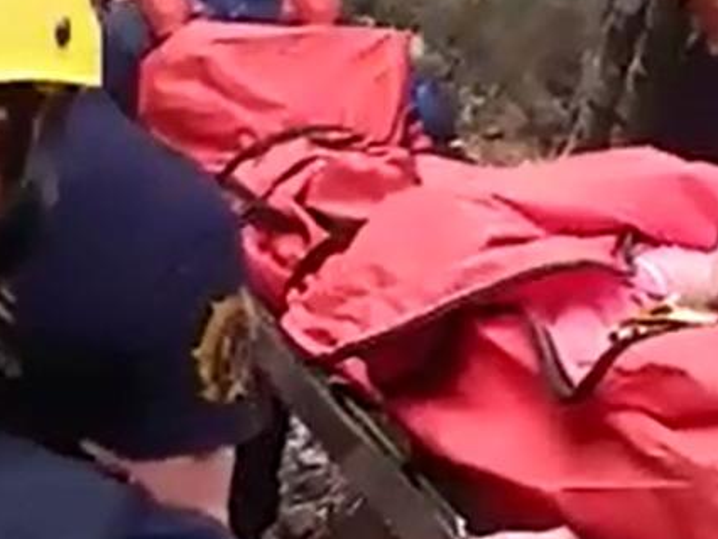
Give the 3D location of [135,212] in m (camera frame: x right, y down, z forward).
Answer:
(-0.18, -0.05, 2.51)

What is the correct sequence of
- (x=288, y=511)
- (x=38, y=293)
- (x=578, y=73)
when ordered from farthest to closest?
(x=578, y=73) → (x=288, y=511) → (x=38, y=293)

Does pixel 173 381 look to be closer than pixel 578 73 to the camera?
Yes

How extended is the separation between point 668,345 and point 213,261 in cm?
106

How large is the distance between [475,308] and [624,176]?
33cm

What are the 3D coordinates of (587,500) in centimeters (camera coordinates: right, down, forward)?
(25, 26, 339)

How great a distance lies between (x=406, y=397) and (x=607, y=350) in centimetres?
41

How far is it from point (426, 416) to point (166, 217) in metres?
1.30

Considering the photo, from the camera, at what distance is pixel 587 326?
366 cm

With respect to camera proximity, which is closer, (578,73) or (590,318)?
(590,318)

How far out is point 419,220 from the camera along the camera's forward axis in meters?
4.05

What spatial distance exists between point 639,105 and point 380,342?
3864mm

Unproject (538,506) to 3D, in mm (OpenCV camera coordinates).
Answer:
(202, 267, 3473)

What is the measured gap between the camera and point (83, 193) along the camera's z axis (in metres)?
2.49

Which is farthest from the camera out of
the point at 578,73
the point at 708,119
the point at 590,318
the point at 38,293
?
the point at 578,73

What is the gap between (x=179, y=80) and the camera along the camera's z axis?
5.18m

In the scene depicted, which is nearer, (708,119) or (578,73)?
(708,119)

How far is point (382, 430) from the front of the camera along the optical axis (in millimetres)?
3920

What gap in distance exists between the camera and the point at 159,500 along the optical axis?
7.26ft

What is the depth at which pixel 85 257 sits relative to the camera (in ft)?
8.09

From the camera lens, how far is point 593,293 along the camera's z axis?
3737 millimetres

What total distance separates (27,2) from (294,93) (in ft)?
9.60

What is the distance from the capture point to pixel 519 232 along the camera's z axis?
3881 mm
